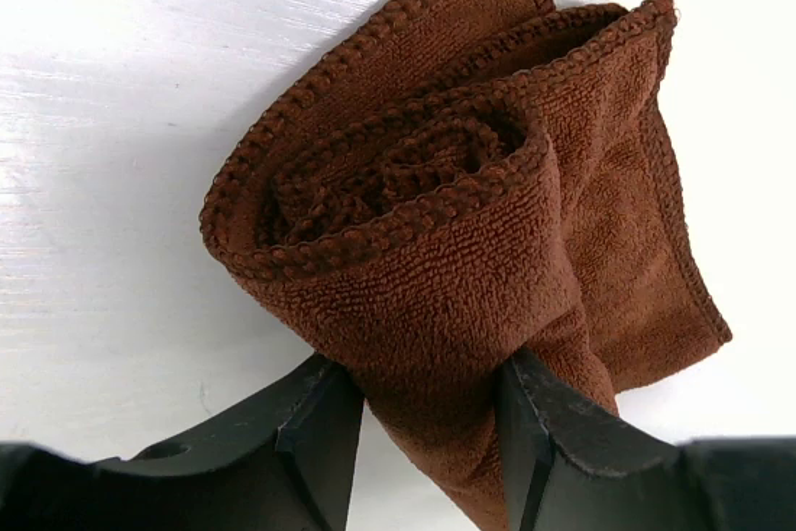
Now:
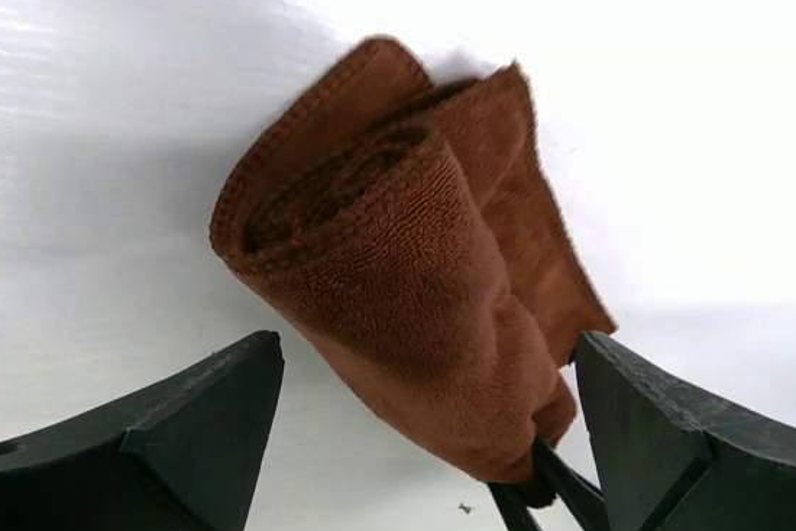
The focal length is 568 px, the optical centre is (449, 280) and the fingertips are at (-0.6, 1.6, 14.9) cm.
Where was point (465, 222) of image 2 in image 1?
[528, 279]
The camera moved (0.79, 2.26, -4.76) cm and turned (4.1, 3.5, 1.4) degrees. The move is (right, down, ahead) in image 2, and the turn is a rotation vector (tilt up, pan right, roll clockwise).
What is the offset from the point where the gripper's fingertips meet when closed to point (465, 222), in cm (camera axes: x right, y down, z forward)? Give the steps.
Same point in image 1: (528, 279)
Lens distortion: small
With the camera's turn undone = (528, 279) rotated by (-4.1, -3.5, -1.4) degrees = (493, 318)
Parallax in y = 318 - 222 = 96 px
Pixels from centre = 318 - 280 = 38 px
Depth = (focal length · move down - pixels from centre · move ahead) / parallax = (568 · 2.26 - 38 · (-4.76)) / 96 = (1283.68 - (-180.88)) / 96 = 1464.56 / 96 = 15.3 cm
Right of the camera = (x - centre x) · depth / focal length = (465 - 449) · 15.3 / 568 = 0.4 cm
Down from the camera = (y - centre y) · depth / focal length = (222 - 280) · 15.3 / 568 = -1.6 cm
Offset = (right, down, depth) - fingertips = (0.4, -1.6, 15.3) - (-0.6, 1.6, 14.9) = (1.0, -3.2, 0.4) cm
Between the fingers? no
